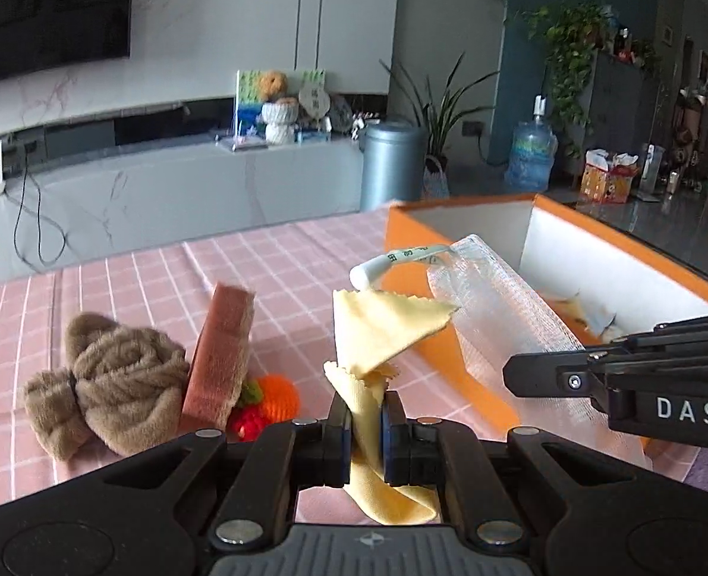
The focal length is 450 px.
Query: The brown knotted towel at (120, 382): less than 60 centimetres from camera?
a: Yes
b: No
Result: a
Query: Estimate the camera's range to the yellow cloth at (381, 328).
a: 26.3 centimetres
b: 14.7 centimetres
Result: b
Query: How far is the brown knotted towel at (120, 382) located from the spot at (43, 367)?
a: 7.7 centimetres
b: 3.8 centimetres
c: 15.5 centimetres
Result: c
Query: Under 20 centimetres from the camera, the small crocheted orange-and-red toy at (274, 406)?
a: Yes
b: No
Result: b
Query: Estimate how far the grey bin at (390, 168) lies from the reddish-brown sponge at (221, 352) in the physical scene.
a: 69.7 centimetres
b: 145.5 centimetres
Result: b
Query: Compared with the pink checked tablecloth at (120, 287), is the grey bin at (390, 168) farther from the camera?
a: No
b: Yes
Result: b
